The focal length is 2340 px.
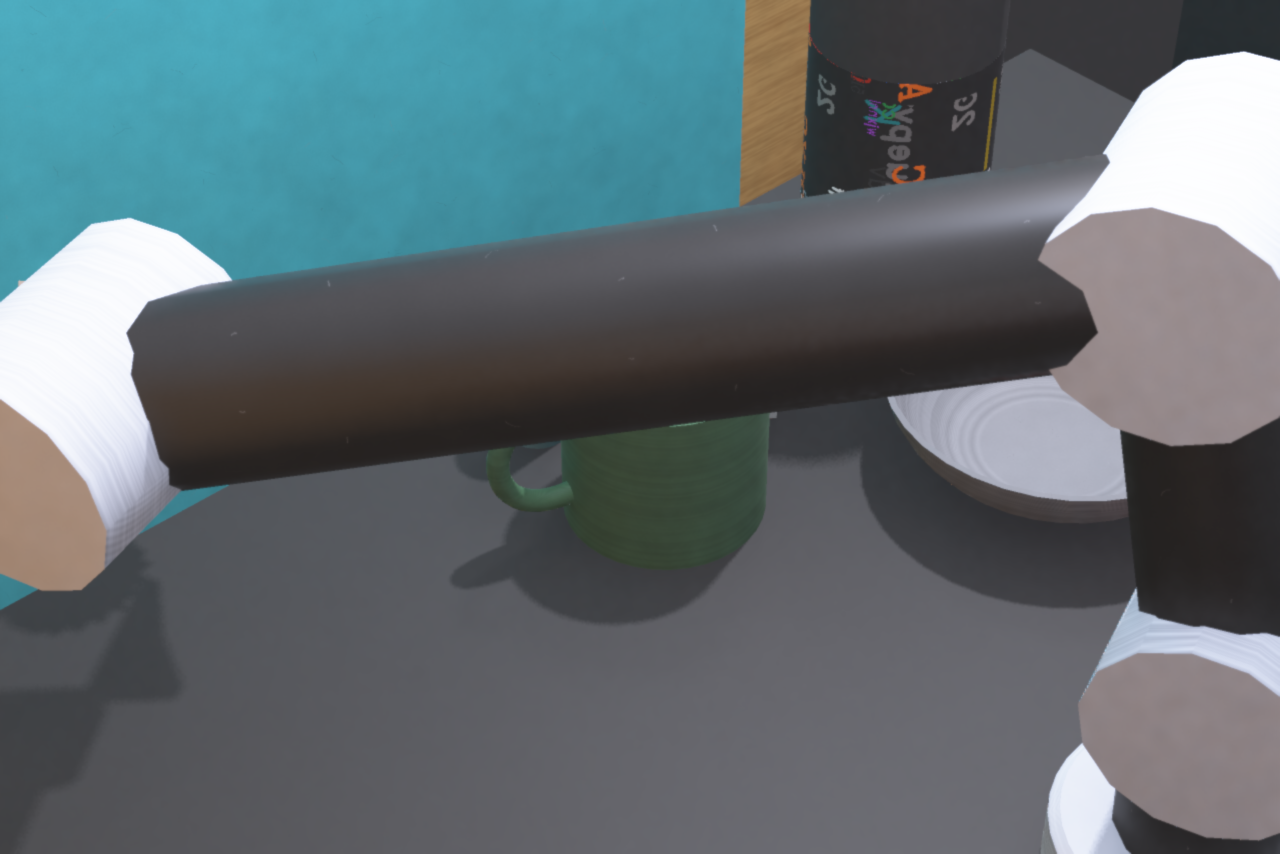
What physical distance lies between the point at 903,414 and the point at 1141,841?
0.262 m

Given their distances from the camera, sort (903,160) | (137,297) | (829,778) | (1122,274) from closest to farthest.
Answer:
(1122,274) → (137,297) → (829,778) → (903,160)

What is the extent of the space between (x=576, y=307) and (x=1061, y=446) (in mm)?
420

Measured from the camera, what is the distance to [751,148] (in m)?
2.466

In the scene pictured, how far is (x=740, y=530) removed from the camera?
3.323 ft

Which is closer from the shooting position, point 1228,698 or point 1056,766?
point 1228,698

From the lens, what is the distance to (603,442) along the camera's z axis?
0.971 m

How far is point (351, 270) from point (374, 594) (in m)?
0.296

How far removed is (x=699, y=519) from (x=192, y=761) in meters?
0.233

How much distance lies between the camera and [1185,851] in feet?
2.711

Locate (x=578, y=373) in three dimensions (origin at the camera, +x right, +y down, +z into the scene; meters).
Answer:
(-0.019, -0.016, 0.705)

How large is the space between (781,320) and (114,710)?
1.278ft

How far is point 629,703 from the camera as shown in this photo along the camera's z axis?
37.43 inches

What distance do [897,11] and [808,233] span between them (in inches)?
12.66

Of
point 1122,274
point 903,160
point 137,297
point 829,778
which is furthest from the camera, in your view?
point 903,160

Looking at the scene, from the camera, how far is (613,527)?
100.0cm

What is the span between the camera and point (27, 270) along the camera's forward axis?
48.26 inches

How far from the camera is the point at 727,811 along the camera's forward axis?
2.980 ft

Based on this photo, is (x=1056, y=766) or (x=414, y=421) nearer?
(x=414, y=421)

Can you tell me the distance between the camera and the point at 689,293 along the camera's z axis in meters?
0.697

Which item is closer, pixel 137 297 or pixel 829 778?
pixel 137 297

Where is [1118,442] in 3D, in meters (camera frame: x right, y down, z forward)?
(0.218, 0.007, 1.064)

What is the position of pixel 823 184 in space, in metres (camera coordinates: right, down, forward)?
(0.084, -0.111, 1.071)
